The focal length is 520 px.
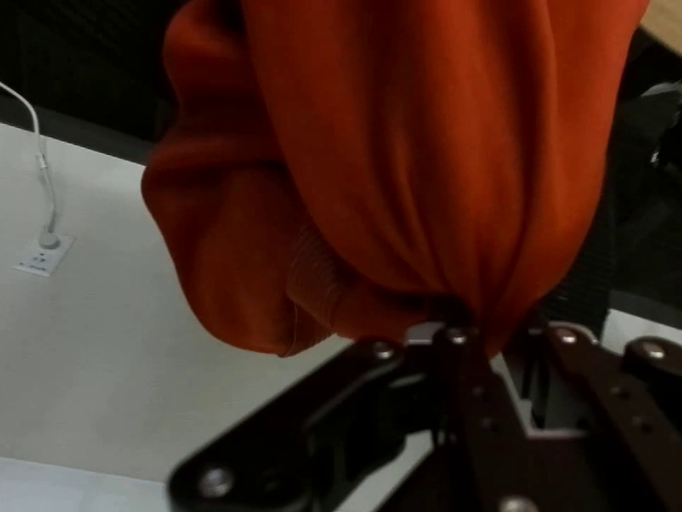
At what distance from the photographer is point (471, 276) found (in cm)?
13.7

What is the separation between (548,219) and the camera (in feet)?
0.434

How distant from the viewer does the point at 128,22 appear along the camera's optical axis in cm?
28.6

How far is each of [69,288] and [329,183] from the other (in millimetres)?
1105

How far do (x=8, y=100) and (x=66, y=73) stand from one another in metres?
0.204

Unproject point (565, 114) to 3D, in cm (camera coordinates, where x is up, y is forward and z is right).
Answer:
(3.7, 13.1, 5.8)

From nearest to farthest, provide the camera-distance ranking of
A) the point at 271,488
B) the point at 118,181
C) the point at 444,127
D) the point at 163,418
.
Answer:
the point at 271,488, the point at 444,127, the point at 163,418, the point at 118,181

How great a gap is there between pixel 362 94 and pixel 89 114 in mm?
1336

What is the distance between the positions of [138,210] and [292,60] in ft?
3.972

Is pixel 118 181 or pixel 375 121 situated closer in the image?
pixel 375 121

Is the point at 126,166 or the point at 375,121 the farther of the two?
the point at 126,166

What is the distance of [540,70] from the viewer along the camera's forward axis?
124 mm

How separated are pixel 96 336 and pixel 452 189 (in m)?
1.071

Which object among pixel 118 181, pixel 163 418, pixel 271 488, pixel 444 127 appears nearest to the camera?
pixel 271 488

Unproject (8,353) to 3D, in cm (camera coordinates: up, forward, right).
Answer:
(-17.8, 100.1, -60.1)

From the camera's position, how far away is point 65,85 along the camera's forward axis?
4.051 ft

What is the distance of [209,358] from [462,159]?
1.041 m

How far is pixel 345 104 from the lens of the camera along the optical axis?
5.25 inches

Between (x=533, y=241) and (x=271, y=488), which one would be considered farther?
(x=533, y=241)

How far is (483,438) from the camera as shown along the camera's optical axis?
0.084 meters

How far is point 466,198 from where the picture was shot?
13.1 cm

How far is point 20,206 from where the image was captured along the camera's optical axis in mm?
1173

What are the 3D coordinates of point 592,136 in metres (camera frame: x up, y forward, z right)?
(0.031, 0.133, 0.066)
